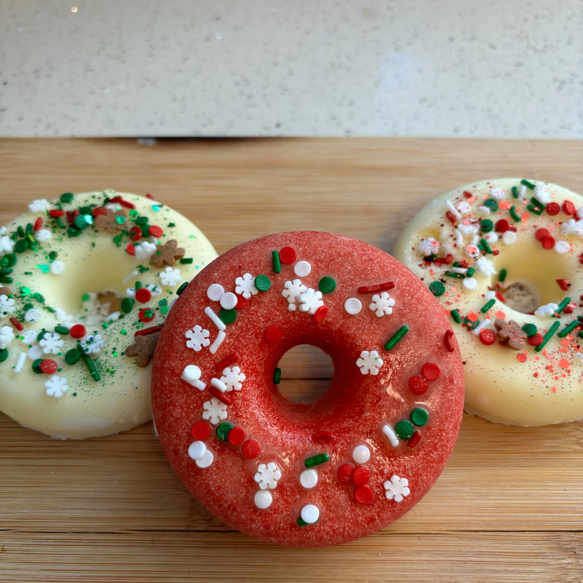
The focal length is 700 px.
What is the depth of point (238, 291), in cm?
16.1
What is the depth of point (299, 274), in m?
0.162
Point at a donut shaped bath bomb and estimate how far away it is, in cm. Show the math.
Position in the image: (331, 432)
Endpoints: (245, 243), (366, 532)
Size in pixels = sqrt((366 - 245)^2 + (532 - 243)^2) = 313 px
Actual size ≈ 7.2 cm
Depth = focal length * actual size / size in pixels = 700 * 7.2 / 313 = 16.1 cm
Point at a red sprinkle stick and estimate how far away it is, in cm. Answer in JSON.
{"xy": [377, 288], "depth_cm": 16.1}
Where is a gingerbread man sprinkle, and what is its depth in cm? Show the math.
Position in the image: (510, 333)
Endpoints: (496, 318), (523, 347)
Size in pixels = sqrt((523 - 496)^2 + (347 - 318)^2) = 40 px
Actual size ≈ 1.0 cm
Depth = focal length * actual size / size in pixels = 700 * 1.0 / 40 = 17.5 cm
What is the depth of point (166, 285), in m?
0.184
